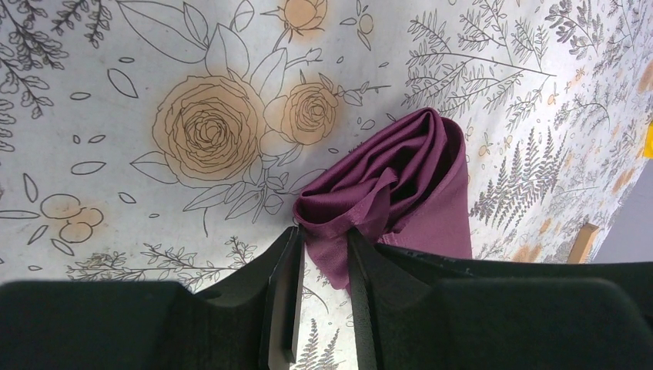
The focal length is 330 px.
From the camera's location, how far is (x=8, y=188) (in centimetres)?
9.1

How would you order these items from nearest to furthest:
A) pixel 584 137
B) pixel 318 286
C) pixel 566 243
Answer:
pixel 318 286 → pixel 584 137 → pixel 566 243

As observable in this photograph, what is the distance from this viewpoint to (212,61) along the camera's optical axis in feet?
0.36

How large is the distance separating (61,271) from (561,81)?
332 mm

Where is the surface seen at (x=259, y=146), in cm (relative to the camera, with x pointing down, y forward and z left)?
(-1.6, 13.1, 2.7)

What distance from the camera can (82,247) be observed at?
10.8 cm

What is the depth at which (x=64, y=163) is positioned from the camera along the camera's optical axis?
96 mm

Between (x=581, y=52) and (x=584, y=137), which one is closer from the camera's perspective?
(x=581, y=52)

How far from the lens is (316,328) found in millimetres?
198

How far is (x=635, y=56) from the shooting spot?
335 millimetres

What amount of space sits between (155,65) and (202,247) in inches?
2.74

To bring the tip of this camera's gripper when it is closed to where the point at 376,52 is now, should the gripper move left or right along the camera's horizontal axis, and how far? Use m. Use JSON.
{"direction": "right", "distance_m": 0.023}

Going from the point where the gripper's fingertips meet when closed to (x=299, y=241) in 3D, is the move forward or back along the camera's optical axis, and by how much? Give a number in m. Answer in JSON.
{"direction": "back", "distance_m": 0.019}

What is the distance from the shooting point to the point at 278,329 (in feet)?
0.26

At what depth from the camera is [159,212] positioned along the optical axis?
11.8cm

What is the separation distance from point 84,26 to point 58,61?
0.01 meters

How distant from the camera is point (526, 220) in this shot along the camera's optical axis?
1.081 feet

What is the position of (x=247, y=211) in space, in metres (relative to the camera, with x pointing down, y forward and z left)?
(0.010, 0.139, 0.034)

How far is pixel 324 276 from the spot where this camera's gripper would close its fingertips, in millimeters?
46

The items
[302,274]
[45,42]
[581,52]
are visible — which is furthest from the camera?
[581,52]

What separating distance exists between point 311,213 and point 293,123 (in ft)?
0.13

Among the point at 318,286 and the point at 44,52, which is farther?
the point at 318,286

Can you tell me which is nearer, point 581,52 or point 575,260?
point 581,52

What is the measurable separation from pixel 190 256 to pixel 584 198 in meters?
0.48

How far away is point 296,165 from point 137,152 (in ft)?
0.20

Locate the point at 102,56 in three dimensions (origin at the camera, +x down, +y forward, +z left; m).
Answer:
(-0.037, 0.092, 0.063)

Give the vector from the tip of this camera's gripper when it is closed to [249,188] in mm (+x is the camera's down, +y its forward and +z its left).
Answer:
(-19, -14, 30)
